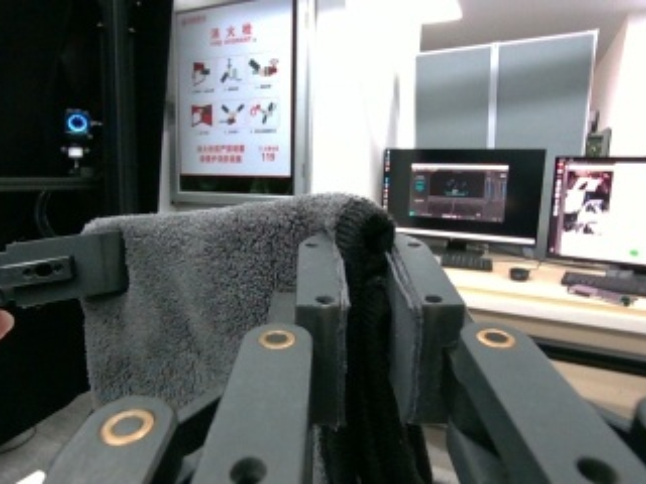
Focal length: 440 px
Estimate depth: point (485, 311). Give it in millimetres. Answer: 1303
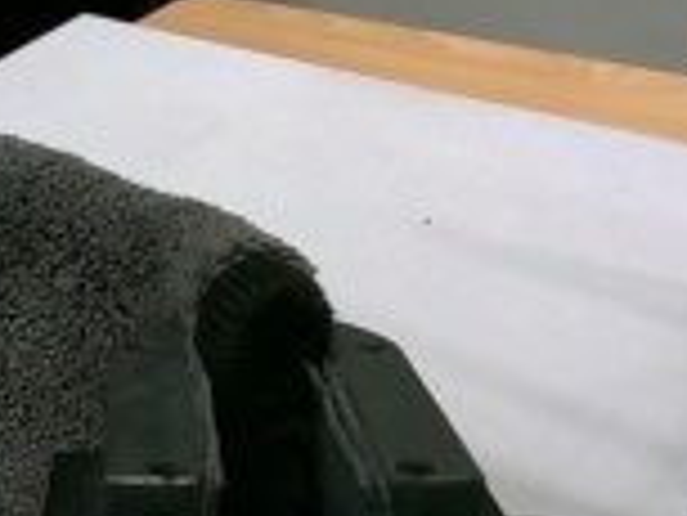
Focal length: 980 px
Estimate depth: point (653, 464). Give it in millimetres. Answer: 296
